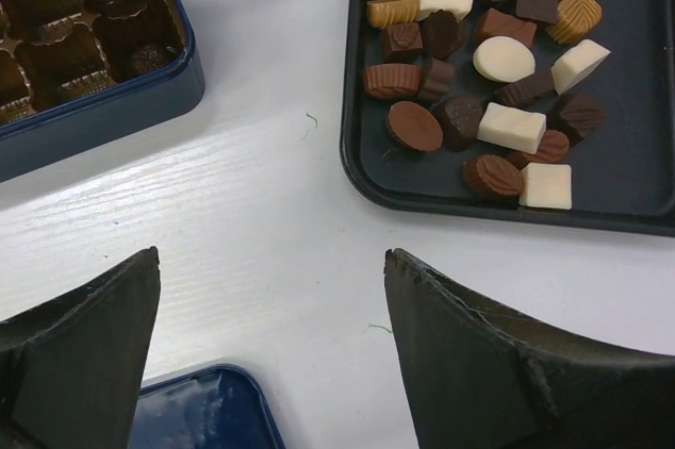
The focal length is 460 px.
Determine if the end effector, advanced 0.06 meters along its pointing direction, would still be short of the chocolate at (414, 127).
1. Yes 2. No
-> 1
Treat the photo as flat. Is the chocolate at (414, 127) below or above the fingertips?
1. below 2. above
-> 2
